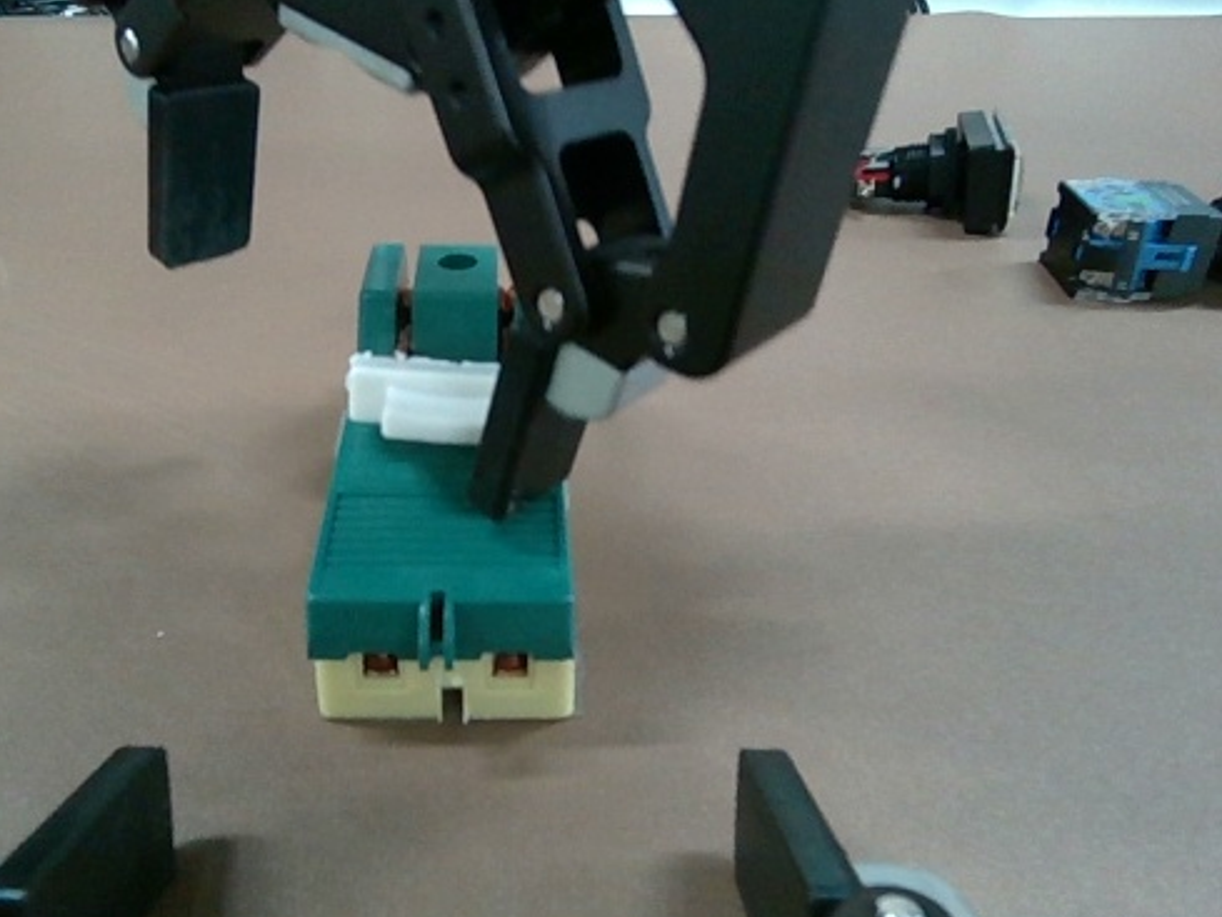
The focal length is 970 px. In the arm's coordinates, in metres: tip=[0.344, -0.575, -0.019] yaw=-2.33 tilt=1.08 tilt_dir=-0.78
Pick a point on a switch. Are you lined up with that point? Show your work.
Switch: pixel (448, 570)
Going straight down, the gripper lands at: (454, 806)
Error right in the image ≈ 0.000 m
Error up in the image ≈ 0.016 m
Image right, in the arm's axes = (cos(yaw), sin(yaw)) = (cos(-2.33), sin(-2.33)) = (-0.688, -0.725)
Image up, in the arm's axes = (-sin(yaw), cos(yaw)) = (0.725, -0.688)
Move = error right * image right + error up * image up = 0.000 * (-0.688, -0.725) + 0.016 * (0.725, -0.688) = (0.012, -0.011) m
Goal = tip + move = (0.344, -0.575) + (0.012, -0.011) = (0.356, -0.586) m
Length of the move = sqrt(0.012^2 + (-0.011)^2) = 0.016 m
Lined up (within 0.02 m)? 0.016 < 0.02, so yes
